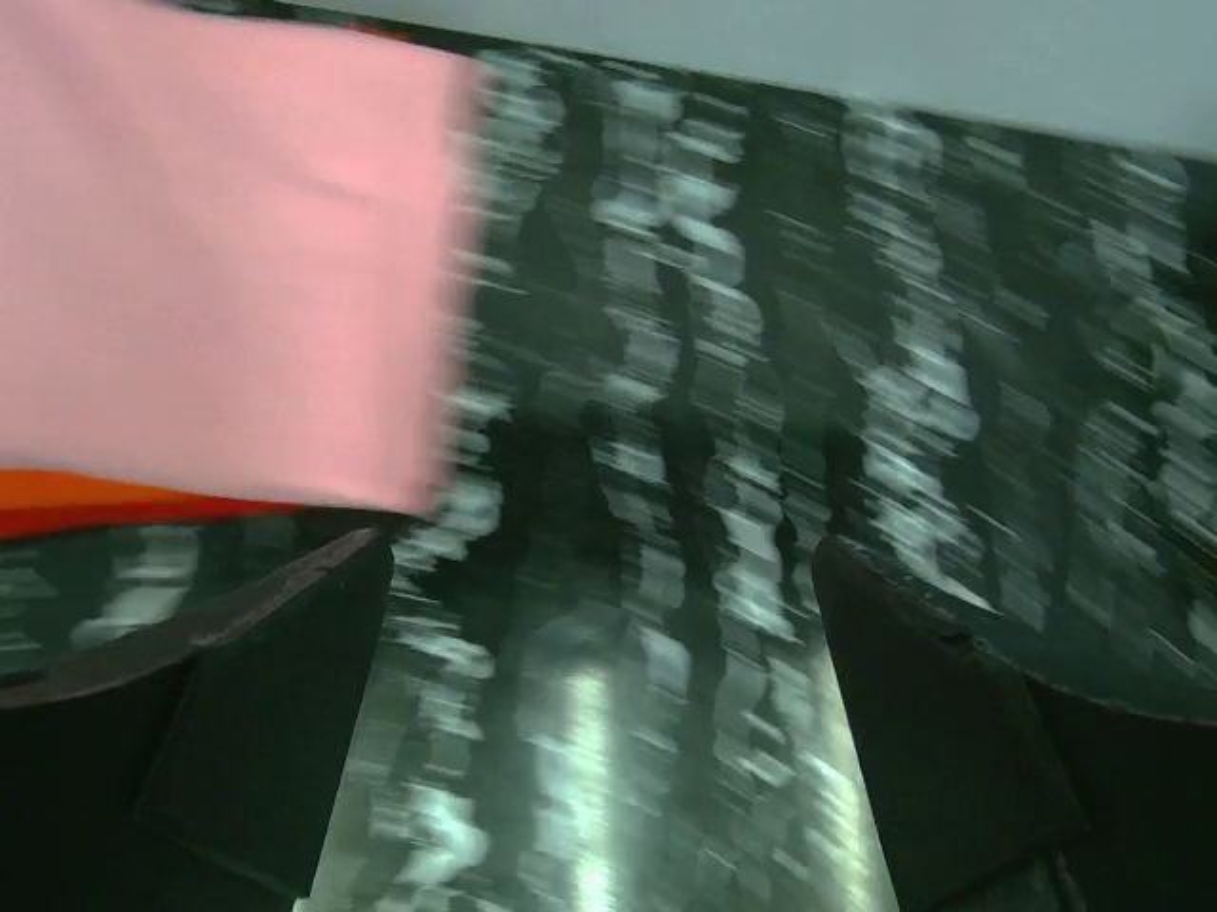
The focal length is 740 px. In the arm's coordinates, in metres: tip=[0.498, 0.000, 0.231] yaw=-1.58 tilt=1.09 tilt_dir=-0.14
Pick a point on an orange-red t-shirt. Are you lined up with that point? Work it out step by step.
Orange-red t-shirt: at (97, 498)
Spot straight below the gripper: (496, 593)
Offset right in the picture ≈ -0.159 m
Offset up in the picture ≈ 0.032 m
Picture right, in the arm's axes = (cos(yaw), sin(yaw)) = (cos(-1.58), sin(-1.58)) = (-0.009, -1.000)
Picture up, in the arm's axes = (-sin(yaw), cos(yaw)) = (1.000, -0.009)
Move = offset right · picture right + offset up · picture up = -0.159 · (-0.009, -1.000) + 0.032 · (1.000, -0.009) = (0.033, 0.159) m
Target = tip + move = (0.498, 0.000) + (0.033, 0.159) = (0.531, 0.159) m
Length of the move = √(0.033² + 0.159²) = 0.162 m
Lined up (within 0.02 m)? 0.162 ≥ 0.02, so no
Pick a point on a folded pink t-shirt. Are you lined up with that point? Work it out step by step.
Folded pink t-shirt: at (210, 246)
Spot straight below the gripper: (496, 593)
Offset right in the picture ≈ -0.130 m
Offset up in the picture ≈ 0.139 m
Picture right, in the arm's axes = (cos(yaw), sin(yaw)) = (cos(-1.58), sin(-1.58)) = (-0.009, -1.000)
Picture up, in the arm's axes = (-sin(yaw), cos(yaw)) = (1.000, -0.009)
Move = offset right · picture right + offset up · picture up = -0.130 · (-0.009, -1.000) + 0.139 · (1.000, -0.009) = (0.140, 0.129) m
Target = tip + move = (0.498, 0.000) + (0.140, 0.129) = (0.638, 0.129) m
Length of the move = √(0.140² + 0.129²) = 0.190 m
Lined up (within 0.02 m)? 0.190 ≥ 0.02, so no
